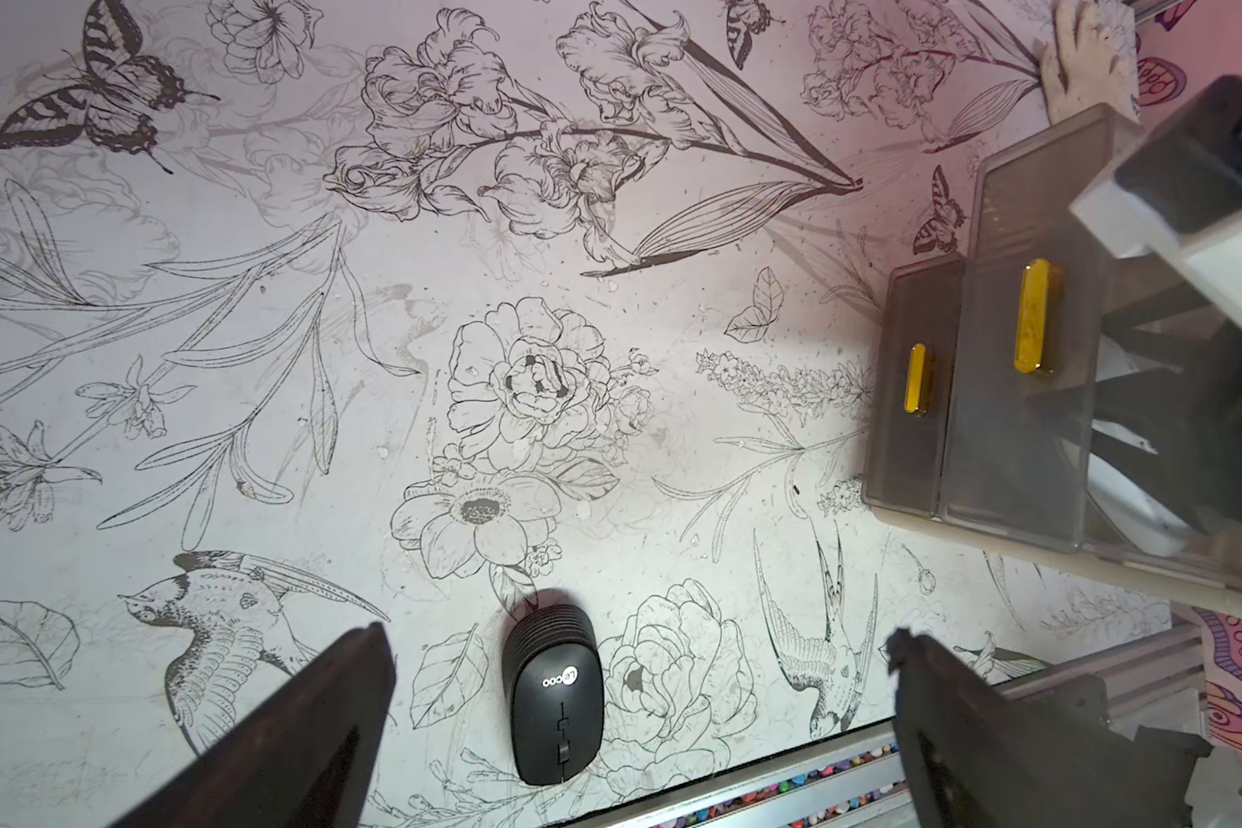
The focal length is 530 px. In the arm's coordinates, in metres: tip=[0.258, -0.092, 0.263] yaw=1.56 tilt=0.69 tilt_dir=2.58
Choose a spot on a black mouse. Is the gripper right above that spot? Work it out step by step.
Black mouse: at (553, 672)
Spot straight below the gripper: (478, 494)
Error right in the picture ≈ 0.042 m
Error up in the picture ≈ -0.094 m
Picture right, in the arm's axes = (cos(yaw), sin(yaw)) = (cos(1.56), sin(1.56)) = (0.011, 1.000)
Picture up, in the arm's axes = (-sin(yaw), cos(yaw)) = (-1.000, 0.011)
Move = error right × picture right + error up × picture up = 0.042 × (0.011, 1.000) + (-0.094) × (-1.000, 0.011) = (0.094, 0.041) m
Target = tip + move = (0.258, -0.092) + (0.094, 0.041) = (0.352, -0.051) m
Distance to move = √(0.094² + 0.041²) = 0.103 m
Lined up (within 0.02 m)? 0.103 ≥ 0.02, so no
